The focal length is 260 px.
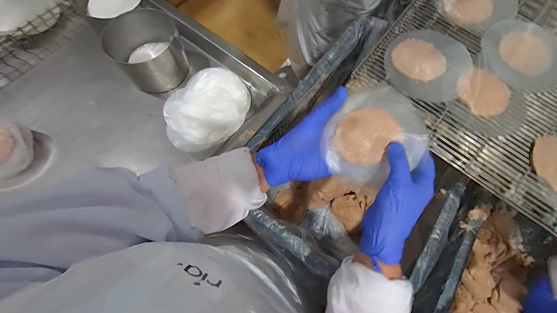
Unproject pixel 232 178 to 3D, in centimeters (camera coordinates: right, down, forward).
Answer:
(-5.7, 2.7, 31.9)

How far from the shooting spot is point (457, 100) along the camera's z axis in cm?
37.3

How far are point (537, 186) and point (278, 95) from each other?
45.8cm

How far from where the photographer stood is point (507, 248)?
590 mm

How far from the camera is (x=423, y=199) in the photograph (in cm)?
29.8

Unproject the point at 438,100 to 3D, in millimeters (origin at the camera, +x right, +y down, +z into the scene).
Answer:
(228, -80, 370)

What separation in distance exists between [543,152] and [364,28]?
0.414m

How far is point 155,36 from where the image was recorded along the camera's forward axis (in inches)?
24.30

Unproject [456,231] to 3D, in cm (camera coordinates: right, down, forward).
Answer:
(30.8, 13.1, 45.0)

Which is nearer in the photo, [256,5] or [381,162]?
[381,162]

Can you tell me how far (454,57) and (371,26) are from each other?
25.8 cm

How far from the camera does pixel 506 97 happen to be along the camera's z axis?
368 millimetres

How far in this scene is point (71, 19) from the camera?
653 millimetres

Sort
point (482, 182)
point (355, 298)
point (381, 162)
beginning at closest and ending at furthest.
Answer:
point (355, 298), point (381, 162), point (482, 182)

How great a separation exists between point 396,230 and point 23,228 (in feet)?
1.109

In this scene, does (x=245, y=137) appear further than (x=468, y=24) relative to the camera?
Yes

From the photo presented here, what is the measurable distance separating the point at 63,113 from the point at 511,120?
82.5cm

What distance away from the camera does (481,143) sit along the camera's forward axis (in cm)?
36.3

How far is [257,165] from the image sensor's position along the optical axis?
32.9 cm

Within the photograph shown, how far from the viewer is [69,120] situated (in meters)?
0.563

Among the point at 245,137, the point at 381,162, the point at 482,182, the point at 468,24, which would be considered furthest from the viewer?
the point at 245,137

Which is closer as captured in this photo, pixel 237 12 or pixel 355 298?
pixel 355 298

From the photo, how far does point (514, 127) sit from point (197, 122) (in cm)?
55.0
